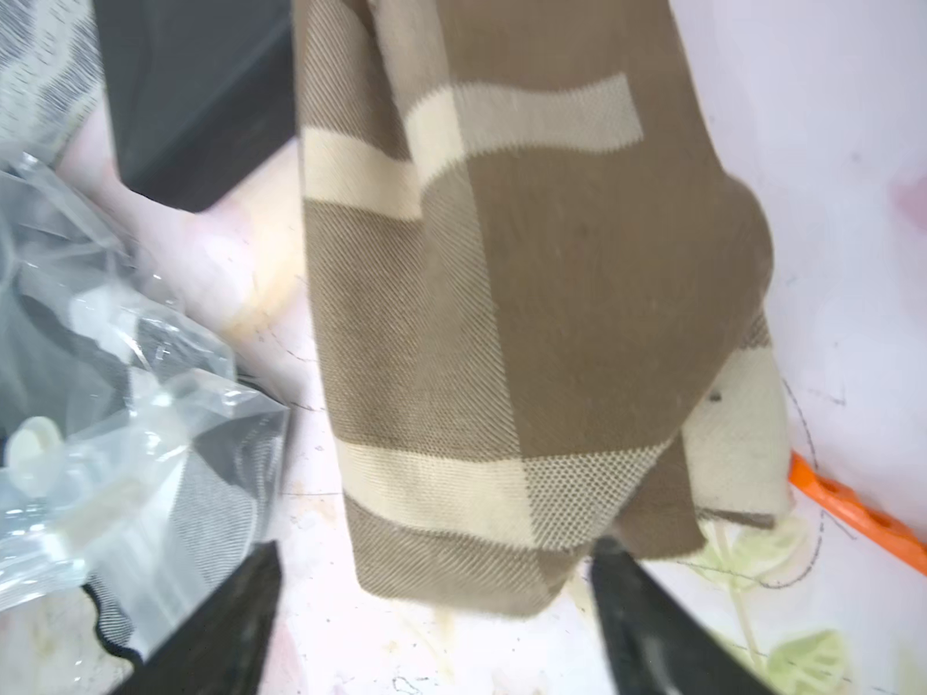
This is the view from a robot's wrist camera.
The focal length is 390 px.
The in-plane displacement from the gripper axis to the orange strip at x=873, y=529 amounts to 15.2 centimeters right and 2.7 centimeters down.
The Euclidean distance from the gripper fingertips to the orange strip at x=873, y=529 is 15.8 centimeters.
